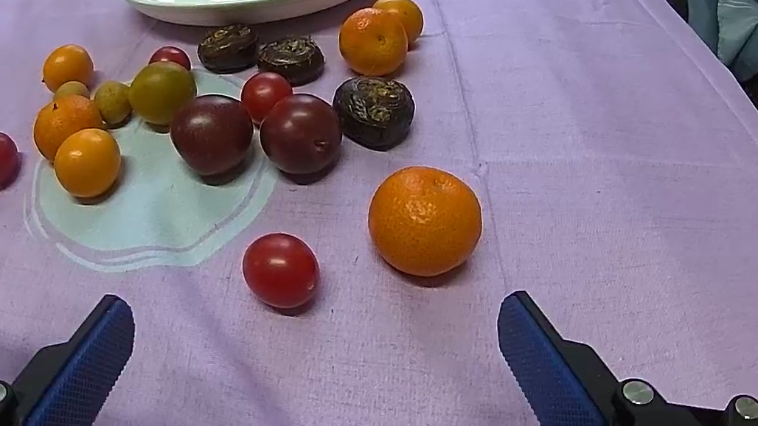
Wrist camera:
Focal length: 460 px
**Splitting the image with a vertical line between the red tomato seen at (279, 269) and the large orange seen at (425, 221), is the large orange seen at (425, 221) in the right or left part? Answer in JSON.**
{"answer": "right"}

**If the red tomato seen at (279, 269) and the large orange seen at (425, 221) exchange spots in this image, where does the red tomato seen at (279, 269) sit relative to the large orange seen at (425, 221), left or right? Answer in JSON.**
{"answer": "right"}

